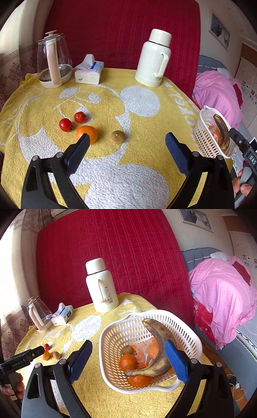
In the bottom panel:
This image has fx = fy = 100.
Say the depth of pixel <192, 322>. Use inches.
41 inches
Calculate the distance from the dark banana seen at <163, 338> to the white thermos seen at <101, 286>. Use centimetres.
33 centimetres
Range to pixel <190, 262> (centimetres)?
105 centimetres
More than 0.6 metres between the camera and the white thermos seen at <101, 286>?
no
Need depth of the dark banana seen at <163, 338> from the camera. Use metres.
0.15 metres
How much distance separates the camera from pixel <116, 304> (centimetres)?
47 centimetres
